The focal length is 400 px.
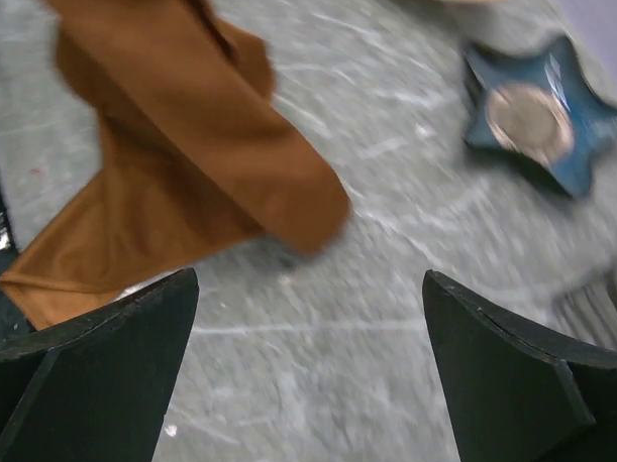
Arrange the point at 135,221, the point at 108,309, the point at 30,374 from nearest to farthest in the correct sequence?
the point at 30,374 < the point at 108,309 < the point at 135,221

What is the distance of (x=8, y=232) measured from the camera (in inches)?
14.20

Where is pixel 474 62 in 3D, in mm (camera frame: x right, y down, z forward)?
(191, -195, 448)

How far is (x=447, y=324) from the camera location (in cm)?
11.8

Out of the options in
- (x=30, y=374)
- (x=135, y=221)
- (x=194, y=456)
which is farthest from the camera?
(x=135, y=221)

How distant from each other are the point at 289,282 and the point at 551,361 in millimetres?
315

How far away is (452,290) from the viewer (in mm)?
118

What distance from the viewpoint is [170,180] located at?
37.7 centimetres

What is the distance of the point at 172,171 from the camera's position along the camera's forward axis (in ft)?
1.243

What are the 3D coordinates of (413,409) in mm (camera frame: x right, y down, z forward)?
(94, 159, 350)

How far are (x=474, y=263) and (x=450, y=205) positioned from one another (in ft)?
0.217

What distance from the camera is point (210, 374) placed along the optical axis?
13.45 inches

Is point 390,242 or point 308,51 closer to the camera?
point 390,242

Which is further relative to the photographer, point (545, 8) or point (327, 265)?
point (545, 8)

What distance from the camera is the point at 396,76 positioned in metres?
0.463

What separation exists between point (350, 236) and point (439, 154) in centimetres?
14.3

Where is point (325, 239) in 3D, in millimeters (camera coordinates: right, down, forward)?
(16, 8, 367)

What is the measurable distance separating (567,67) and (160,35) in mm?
463

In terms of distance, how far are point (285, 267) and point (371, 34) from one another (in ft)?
1.012

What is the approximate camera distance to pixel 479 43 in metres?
0.444

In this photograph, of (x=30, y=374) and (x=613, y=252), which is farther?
(x=613, y=252)

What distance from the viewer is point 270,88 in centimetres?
42.8

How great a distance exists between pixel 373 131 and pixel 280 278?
19.3cm
